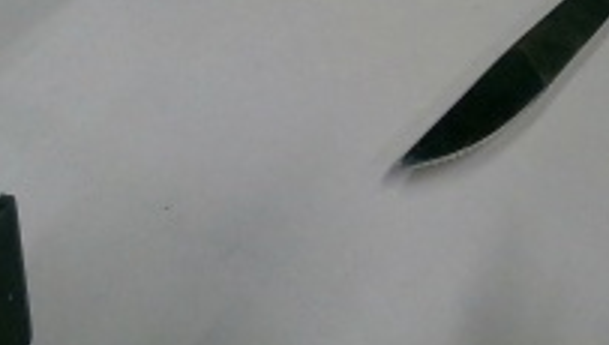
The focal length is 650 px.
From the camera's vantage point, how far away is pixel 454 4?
0.671ft

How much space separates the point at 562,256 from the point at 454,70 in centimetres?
6.2

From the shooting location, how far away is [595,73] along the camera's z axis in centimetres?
19.1

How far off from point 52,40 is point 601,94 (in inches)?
6.10

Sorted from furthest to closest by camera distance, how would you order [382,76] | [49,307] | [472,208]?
[382,76], [472,208], [49,307]

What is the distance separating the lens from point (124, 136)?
0.16m

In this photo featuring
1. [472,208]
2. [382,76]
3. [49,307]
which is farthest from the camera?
[382,76]

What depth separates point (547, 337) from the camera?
5.51 inches

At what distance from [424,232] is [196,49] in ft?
0.27

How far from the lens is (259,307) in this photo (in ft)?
0.45

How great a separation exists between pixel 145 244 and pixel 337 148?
53 mm

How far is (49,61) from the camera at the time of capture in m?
0.17

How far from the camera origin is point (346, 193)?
0.16 metres

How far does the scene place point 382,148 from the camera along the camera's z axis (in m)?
0.17

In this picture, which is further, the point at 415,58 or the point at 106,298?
the point at 415,58

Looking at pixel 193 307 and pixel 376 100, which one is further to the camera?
pixel 376 100

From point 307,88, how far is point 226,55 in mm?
25

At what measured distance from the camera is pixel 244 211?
15.2 centimetres

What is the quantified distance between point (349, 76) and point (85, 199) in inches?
3.07

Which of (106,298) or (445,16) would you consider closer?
(106,298)

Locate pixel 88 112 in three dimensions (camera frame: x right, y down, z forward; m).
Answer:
(-0.055, -0.015, 0.165)

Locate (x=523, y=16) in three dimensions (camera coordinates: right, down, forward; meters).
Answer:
(0.068, -0.048, 0.204)

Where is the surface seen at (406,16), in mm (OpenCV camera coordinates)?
(31, -47, 199)
